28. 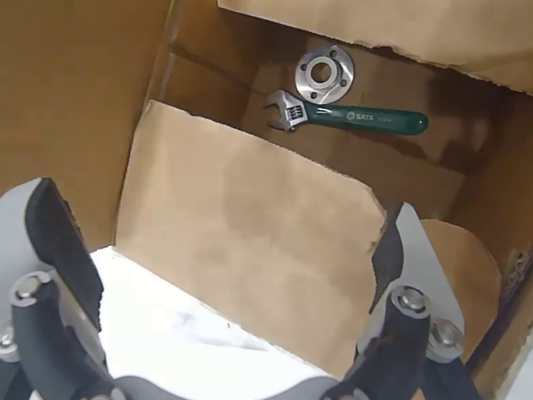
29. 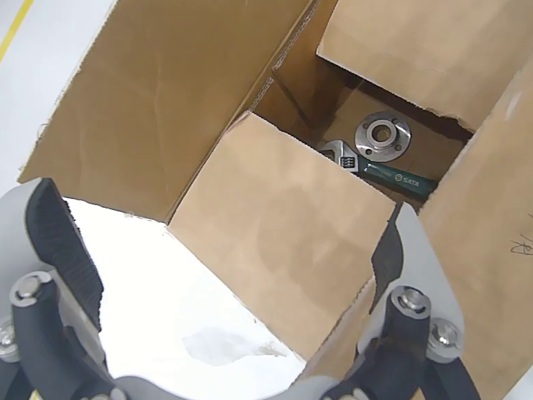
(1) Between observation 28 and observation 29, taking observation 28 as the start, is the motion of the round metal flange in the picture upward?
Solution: no
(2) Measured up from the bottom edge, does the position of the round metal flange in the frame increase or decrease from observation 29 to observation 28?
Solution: increase
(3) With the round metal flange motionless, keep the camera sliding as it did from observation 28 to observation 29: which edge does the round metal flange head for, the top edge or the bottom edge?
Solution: the bottom edge
